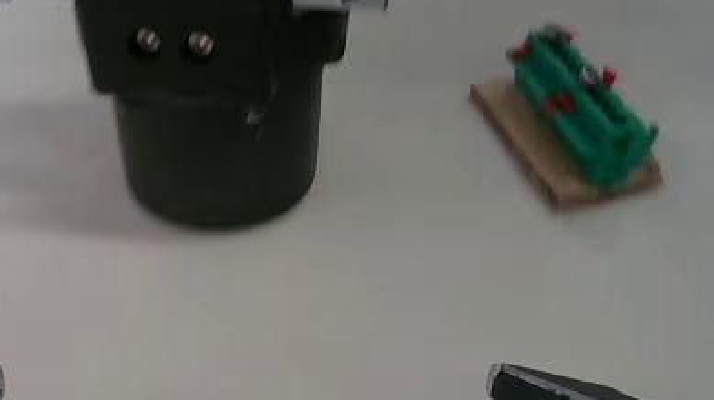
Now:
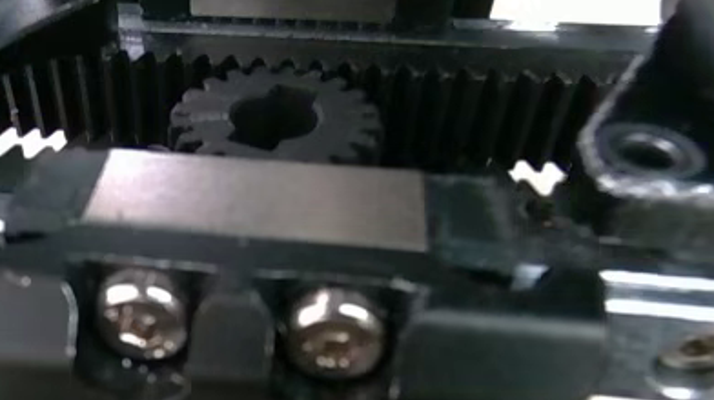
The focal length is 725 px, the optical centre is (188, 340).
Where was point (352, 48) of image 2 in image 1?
out of view
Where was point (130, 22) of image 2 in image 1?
out of view
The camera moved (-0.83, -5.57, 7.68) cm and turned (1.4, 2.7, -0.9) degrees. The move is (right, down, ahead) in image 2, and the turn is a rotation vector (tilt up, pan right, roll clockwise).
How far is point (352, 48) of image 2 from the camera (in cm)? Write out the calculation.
Same point in image 1: out of view, so can't triangulate
Depth by eye ≈ 6.2 cm
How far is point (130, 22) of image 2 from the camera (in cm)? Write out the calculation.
Same point in image 1: out of view, so can't triangulate
Depth by eye ≈ 6.5 cm
